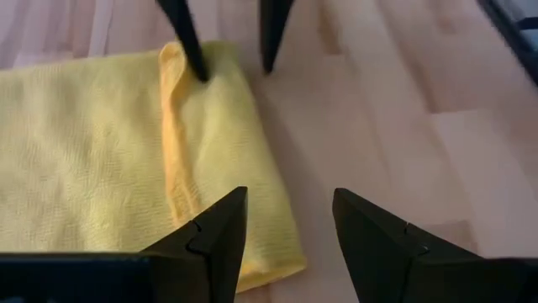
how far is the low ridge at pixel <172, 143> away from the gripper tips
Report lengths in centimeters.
8.1 cm
